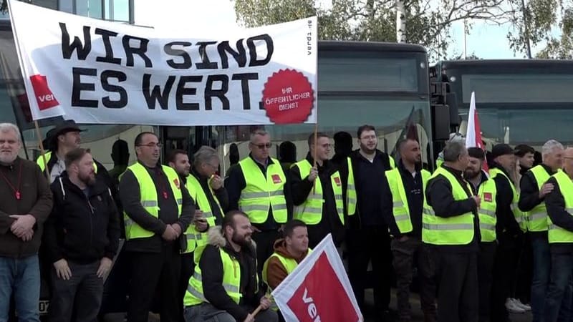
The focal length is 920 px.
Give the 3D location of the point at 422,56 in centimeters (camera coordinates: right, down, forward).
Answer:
(148, -113, 1001)

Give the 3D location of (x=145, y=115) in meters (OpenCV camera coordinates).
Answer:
(-1.24, -0.40, 8.09)

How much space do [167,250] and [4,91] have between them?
199 centimetres

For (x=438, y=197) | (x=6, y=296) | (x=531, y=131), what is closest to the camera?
(x=6, y=296)

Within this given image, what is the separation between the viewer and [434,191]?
8258 mm

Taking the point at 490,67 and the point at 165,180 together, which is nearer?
the point at 165,180

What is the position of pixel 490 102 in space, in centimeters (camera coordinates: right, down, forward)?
(247, -71, 1114)

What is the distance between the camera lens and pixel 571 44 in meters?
39.1

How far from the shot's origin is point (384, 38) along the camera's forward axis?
31.2m

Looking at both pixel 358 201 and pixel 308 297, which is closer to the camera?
pixel 308 297

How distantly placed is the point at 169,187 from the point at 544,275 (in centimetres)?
375

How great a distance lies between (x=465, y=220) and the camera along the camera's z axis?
8.28 m

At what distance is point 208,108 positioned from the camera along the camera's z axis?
8.34 metres

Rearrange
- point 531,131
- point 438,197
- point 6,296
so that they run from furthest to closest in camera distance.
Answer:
point 531,131 → point 438,197 → point 6,296

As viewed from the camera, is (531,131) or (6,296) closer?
(6,296)

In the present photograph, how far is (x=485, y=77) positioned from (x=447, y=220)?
11.4ft

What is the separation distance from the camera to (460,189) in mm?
8289

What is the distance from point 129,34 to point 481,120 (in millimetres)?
4844

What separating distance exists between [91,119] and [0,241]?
4.77ft

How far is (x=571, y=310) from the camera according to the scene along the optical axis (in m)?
9.08

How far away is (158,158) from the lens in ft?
26.6

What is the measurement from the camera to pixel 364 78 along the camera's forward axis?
9727mm

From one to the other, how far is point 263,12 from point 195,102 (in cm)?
2640
